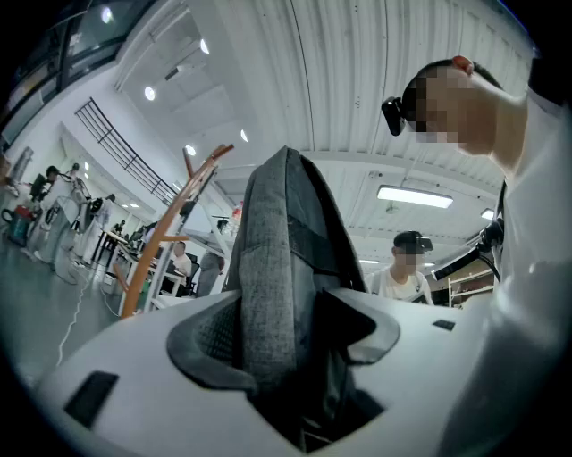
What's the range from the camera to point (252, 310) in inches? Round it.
about 3 inches
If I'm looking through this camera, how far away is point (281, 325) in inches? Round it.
about 3 inches
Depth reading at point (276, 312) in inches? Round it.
about 3 inches
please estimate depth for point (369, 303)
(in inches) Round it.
about 3 inches
